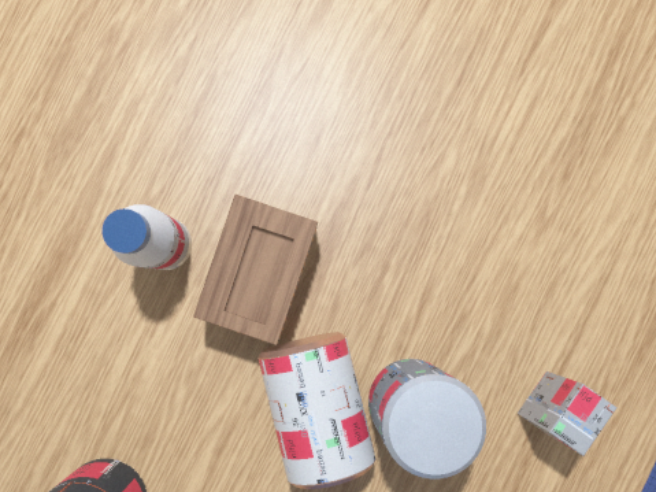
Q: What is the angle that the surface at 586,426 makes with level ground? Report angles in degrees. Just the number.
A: 0
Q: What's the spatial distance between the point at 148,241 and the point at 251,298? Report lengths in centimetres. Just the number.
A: 9.7
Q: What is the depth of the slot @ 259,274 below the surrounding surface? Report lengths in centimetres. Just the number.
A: 0.6
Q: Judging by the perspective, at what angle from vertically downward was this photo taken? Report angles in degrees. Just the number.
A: 4
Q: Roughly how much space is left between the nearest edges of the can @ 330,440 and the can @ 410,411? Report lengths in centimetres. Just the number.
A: 0.6
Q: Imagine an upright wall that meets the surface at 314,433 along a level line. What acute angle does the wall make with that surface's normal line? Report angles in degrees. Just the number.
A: 9
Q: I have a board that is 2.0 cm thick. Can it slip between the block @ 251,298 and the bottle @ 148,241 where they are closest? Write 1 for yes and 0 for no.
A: 1
